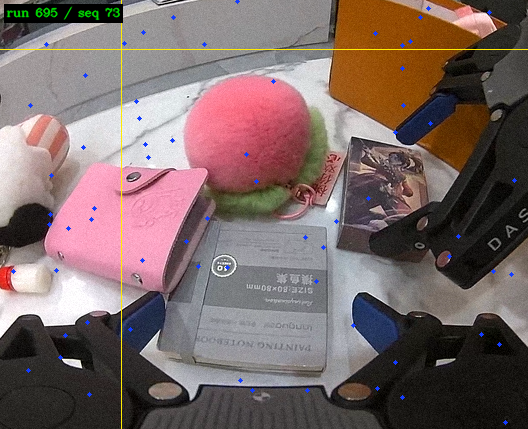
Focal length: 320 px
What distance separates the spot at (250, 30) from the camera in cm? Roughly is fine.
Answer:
about 127 cm
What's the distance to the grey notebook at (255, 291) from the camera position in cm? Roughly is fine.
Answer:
about 16 cm
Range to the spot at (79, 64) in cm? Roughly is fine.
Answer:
about 101 cm
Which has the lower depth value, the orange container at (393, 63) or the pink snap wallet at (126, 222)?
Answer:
the pink snap wallet
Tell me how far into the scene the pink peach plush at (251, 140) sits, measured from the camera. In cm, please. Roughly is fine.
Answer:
about 18 cm
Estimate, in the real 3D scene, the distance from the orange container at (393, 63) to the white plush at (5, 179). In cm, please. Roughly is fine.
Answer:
about 31 cm
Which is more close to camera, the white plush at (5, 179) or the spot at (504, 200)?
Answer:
the spot at (504, 200)
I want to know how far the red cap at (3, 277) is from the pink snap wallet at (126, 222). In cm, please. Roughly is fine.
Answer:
about 10 cm
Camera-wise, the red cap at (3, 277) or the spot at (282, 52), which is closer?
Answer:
the red cap at (3, 277)
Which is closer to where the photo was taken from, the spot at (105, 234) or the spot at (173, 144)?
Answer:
the spot at (105, 234)
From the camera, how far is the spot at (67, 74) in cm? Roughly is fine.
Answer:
about 102 cm
